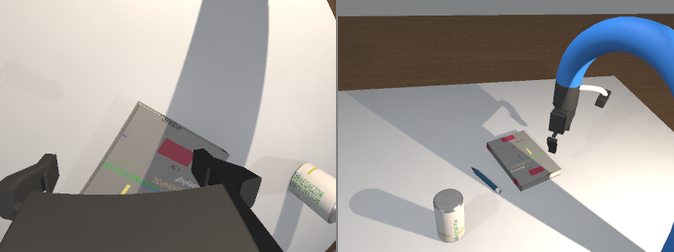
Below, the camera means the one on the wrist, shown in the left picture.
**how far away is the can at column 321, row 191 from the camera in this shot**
Estimated at 30.5 cm.

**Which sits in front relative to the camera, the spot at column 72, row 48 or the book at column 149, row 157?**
The spot at column 72, row 48 is the nearer one.

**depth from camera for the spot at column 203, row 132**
Somewhere near 29.8 cm.

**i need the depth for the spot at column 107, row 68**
24.2 cm or so.

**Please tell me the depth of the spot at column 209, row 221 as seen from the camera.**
It's 8.8 cm away.

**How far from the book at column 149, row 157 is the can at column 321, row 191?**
~30.2 cm

